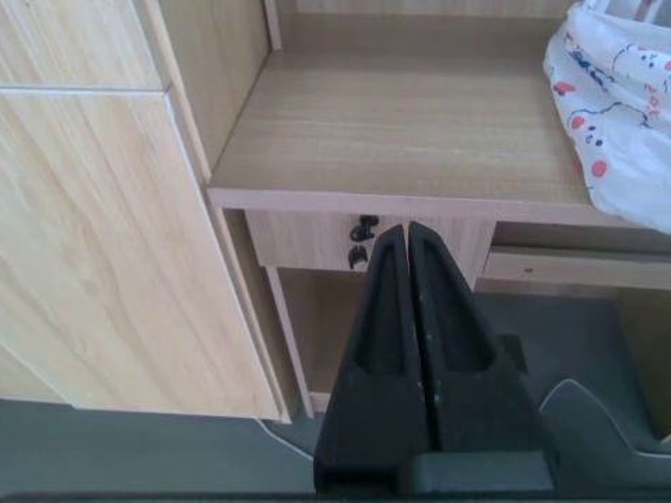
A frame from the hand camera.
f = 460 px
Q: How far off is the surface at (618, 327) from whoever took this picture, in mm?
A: 991 mm
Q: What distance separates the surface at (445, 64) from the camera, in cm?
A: 59.7 cm
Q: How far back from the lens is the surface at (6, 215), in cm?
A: 51.5 cm
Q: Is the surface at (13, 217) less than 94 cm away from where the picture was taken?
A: Yep
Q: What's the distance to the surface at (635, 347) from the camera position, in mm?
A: 926 mm
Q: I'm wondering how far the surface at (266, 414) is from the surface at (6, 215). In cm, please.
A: 50.3 cm
